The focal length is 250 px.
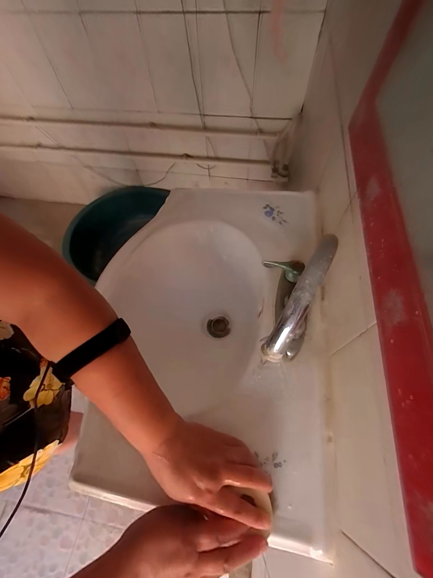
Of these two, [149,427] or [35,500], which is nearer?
[149,427]

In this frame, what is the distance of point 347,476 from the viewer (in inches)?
11.85

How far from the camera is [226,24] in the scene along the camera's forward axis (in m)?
0.843

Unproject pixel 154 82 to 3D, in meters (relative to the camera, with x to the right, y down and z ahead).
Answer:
(-0.328, -1.095, 1.350)

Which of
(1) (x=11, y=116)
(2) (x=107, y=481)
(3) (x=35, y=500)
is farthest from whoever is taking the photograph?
(1) (x=11, y=116)

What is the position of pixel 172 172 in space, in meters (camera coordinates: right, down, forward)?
(-0.237, -0.635, 1.385)

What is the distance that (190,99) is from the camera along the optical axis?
4.484 feet

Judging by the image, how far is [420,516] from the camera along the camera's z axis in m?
0.156

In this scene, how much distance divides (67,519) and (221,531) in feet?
3.306

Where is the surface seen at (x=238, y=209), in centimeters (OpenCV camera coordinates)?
(4.9, -17.5, 55.7)

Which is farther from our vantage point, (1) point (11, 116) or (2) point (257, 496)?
(1) point (11, 116)

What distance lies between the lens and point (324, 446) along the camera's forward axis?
1.073 feet

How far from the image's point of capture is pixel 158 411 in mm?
292

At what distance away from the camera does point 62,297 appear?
253mm

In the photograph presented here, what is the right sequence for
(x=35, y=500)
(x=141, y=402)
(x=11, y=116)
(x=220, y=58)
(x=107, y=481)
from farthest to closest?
(x=11, y=116)
(x=220, y=58)
(x=35, y=500)
(x=107, y=481)
(x=141, y=402)

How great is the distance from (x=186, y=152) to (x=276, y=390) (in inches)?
47.36

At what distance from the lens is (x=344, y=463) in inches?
12.17

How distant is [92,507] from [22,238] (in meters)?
1.115

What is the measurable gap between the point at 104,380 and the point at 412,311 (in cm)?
29.1

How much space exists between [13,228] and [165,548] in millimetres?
350

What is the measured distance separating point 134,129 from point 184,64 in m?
0.385

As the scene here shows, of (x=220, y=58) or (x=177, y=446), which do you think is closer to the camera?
(x=177, y=446)

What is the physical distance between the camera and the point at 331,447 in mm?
323
